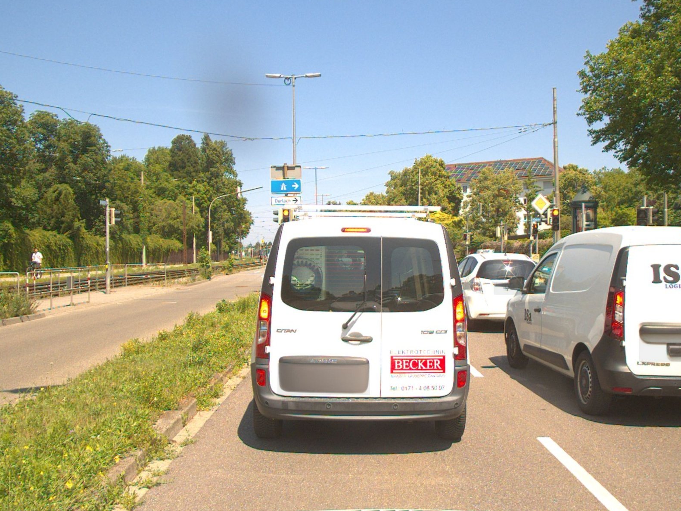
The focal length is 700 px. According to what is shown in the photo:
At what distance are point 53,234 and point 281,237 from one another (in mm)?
52566

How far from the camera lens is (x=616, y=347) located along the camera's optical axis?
6.29 meters

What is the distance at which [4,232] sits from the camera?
44723 mm

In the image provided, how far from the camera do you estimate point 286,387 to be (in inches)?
208

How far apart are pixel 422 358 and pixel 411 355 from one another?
102 millimetres

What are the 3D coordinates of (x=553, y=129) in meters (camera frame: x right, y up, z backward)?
(12.74, 7.16, -41.10)

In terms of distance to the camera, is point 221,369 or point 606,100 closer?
point 221,369

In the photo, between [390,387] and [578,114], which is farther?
[578,114]

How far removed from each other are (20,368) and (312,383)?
5.87 meters

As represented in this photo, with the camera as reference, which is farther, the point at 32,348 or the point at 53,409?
the point at 32,348

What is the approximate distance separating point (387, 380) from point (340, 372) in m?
0.35

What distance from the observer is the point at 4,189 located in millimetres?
44757

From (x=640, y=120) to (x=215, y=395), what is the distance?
139ft

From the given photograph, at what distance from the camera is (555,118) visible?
41.1 meters

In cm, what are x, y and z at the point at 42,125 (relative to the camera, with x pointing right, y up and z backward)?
(-2855, 1191, -6757)

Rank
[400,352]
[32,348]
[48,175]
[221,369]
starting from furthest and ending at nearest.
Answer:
[48,175], [32,348], [221,369], [400,352]

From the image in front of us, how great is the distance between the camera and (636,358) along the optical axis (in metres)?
6.15

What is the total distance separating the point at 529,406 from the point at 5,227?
44353 mm

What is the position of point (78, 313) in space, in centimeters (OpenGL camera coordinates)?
(-721, -151, -1942)

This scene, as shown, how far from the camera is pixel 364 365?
17.1 feet

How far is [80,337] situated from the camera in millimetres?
13250

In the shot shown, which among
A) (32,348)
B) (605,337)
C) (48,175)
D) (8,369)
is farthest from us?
(48,175)

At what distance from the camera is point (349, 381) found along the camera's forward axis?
5283 mm
